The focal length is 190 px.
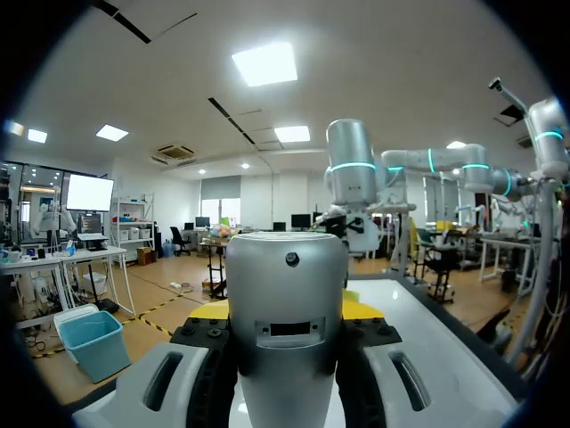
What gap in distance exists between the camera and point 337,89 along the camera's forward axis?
189.4 cm

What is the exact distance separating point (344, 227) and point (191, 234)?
554.2cm

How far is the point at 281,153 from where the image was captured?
161.10 inches

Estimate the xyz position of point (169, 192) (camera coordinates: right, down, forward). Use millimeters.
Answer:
(-3442, -819, 4603)

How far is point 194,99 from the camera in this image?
73.45 inches

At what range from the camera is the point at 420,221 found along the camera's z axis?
4.089 m

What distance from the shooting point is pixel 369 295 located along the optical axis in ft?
1.895

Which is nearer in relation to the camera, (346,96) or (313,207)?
(346,96)

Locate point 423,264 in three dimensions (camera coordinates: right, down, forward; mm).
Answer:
(1938, 632, 2175)

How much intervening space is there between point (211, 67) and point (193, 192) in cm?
476.3

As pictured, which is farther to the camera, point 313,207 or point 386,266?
point 313,207

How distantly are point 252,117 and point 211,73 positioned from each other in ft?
3.812

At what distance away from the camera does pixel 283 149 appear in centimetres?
399.3

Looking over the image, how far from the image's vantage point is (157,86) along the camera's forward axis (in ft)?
4.447

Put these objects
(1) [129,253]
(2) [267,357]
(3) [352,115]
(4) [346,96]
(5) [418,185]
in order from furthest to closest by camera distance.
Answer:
1. (5) [418,185]
2. (1) [129,253]
3. (3) [352,115]
4. (4) [346,96]
5. (2) [267,357]

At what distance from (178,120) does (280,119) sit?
1.665 m

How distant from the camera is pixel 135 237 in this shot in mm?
3292

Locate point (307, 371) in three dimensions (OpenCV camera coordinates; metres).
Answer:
(0.008, 0.065, 0.062)

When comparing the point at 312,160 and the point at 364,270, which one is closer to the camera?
the point at 364,270

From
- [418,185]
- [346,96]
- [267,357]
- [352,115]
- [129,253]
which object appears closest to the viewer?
[267,357]

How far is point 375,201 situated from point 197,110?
2.787 metres

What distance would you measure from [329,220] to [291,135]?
3.314 m

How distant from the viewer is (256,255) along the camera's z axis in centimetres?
6.7
